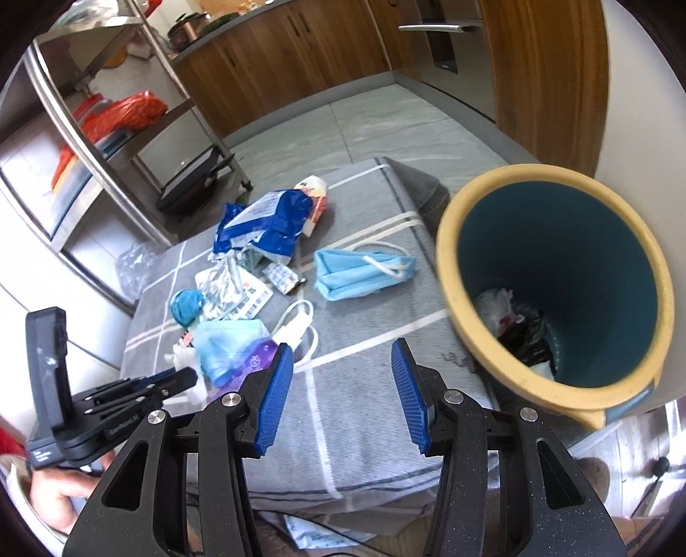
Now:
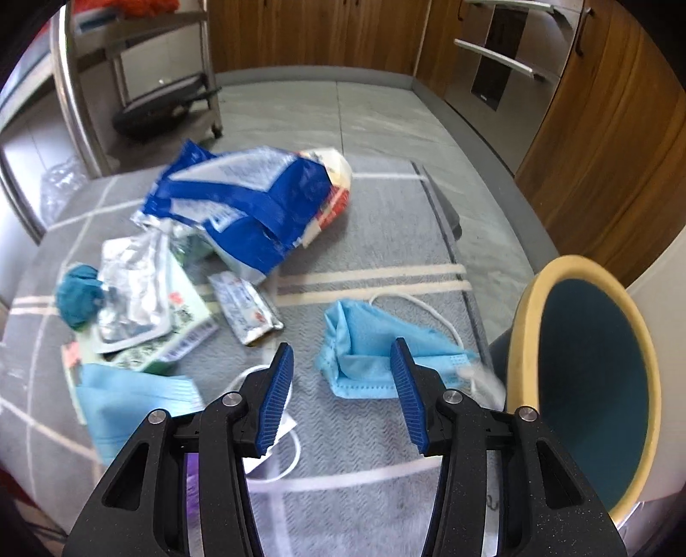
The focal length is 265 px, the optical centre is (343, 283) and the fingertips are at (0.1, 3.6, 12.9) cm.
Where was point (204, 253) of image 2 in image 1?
[257, 260]
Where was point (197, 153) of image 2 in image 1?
[236, 208]
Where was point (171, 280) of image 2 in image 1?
[241, 277]
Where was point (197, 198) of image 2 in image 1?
[244, 233]
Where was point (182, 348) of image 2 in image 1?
[253, 309]
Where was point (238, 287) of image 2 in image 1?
[278, 268]
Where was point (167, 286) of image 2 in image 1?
[239, 280]
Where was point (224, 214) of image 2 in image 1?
[259, 234]
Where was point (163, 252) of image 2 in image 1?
[233, 266]
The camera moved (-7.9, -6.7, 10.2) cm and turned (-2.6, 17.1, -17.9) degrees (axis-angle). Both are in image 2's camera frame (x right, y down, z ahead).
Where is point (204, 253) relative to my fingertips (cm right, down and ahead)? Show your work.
In image 1: (257, 260)
Lens distortion: large, but it mostly cancels out here
With the camera's turn undone = (257, 260) rotated by (2.6, -17.1, 17.9) degrees = (173, 200)
Parallax in y = 200 - 253 = -53 px
Pixels from centre = 200 - 283 = -83 px
Depth = (focal length * move down - pixels from centre * move ahead) / parallax = (265 * (-6.7) - (-83) * 10.2) / (-53) = (-1775.5 - (-846.6)) / (-53) = -928.9 / (-53) = 17.5 cm
Right of the camera ≈ -10.2 cm
Down from the camera ≈ -2.3 cm
From the fingertips = (right, down, depth) - fingertips = (-10.2, -2.3, 17.5) - (0.1, 3.6, 12.9) = (-10.3, -5.9, 4.6) cm
Between the fingers? no
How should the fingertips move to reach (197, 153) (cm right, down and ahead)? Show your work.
In image 1: (236, 208)
Lens distortion: too large to triangulate
Estimated depth ≈ 18.9 cm
Right of the camera ≈ -13.0 cm
Down from the camera ≈ -11.6 cm
From the fingertips = (right, down, depth) - fingertips = (-13.0, -11.6, 18.9) - (0.1, 3.6, 12.9) = (-13.1, -15.2, 6.0) cm
Between the fingers? no
